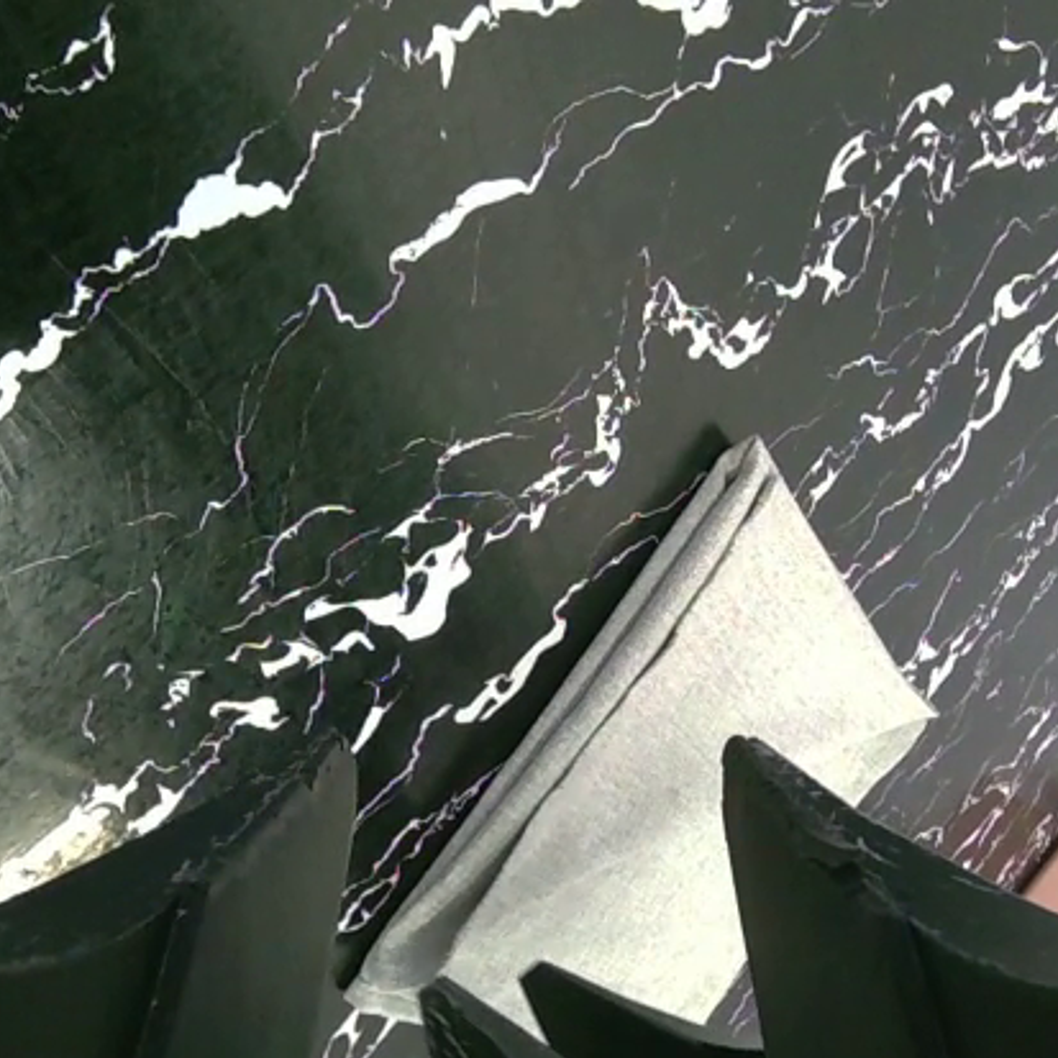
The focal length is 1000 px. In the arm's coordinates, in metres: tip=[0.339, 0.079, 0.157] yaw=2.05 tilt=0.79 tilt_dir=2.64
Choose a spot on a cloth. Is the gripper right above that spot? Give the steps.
Cloth: pixel (590, 864)
Going straight down, the gripper lands at: (174, 498)
Offset right in the picture ≈ 0.145 m
Offset up in the picture ≈ -0.188 m
Picture right, in the arm's axes = (cos(yaw), sin(yaw)) = (cos(2.05), sin(2.05)) = (-0.461, 0.887)
Picture up, in the arm's axes = (-sin(yaw), cos(yaw)) = (-0.887, -0.461)
Move = offset right * picture right + offset up * picture up = 0.145 * (-0.461, 0.887) + (-0.188) * (-0.887, -0.461) = (0.100, 0.215) m
New position = tip + move = (0.339, 0.079) + (0.100, 0.215) = (0.439, 0.294) m
Length of the move = sqrt(0.100^2 + 0.215^2) = 0.237 m
Lined up (within 0.02 m)? 0.237 >= 0.02, so no
